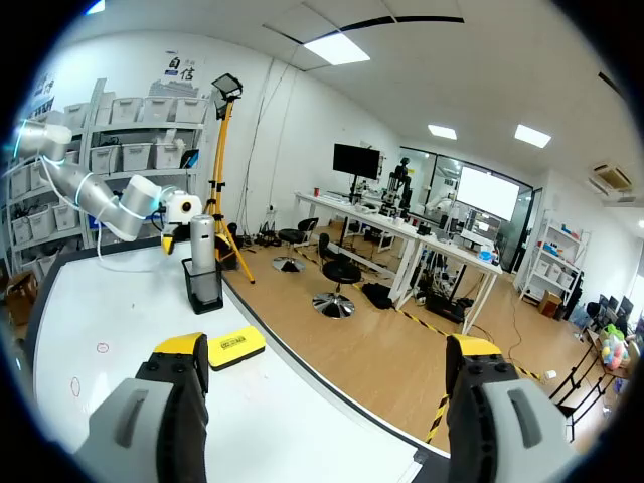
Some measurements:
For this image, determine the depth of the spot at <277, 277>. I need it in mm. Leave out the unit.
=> 2098
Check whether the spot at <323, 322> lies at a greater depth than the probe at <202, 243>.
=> Yes
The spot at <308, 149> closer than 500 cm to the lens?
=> Yes
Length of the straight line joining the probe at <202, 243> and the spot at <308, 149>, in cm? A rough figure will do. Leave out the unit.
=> 317
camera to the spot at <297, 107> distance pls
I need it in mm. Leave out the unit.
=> 2637
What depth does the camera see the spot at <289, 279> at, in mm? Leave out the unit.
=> 2111
